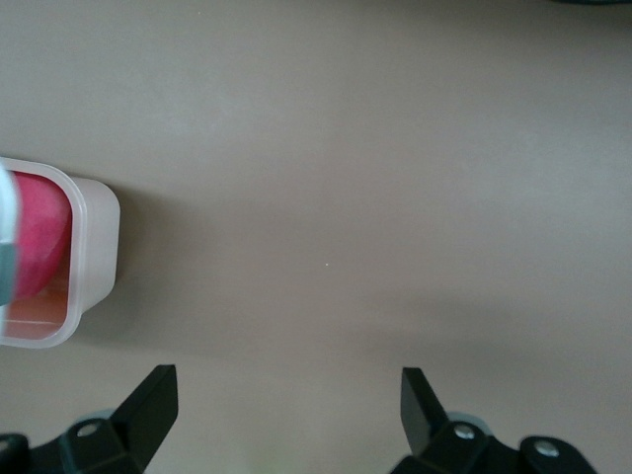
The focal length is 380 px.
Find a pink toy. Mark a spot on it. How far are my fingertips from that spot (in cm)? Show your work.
Where the fingertips would meet: pixel (293, 377), depth: about 16.4 cm
Pink toy: pixel (39, 242), depth: about 47.0 cm
Ahead = object depth - fingertip depth = 47.0 - 16.4 = 30.6 cm
Right of the fingertips: about -33.5 cm
Down from the fingertips: about -5.5 cm
Distance = sqrt(ahead^2 + right^2 + down^2) = sqrt(30.6^2 + (-33.5)^2 + (-5.5)^2) = 45.7 cm
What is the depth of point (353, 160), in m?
0.587
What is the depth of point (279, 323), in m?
0.628
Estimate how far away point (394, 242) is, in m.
0.604
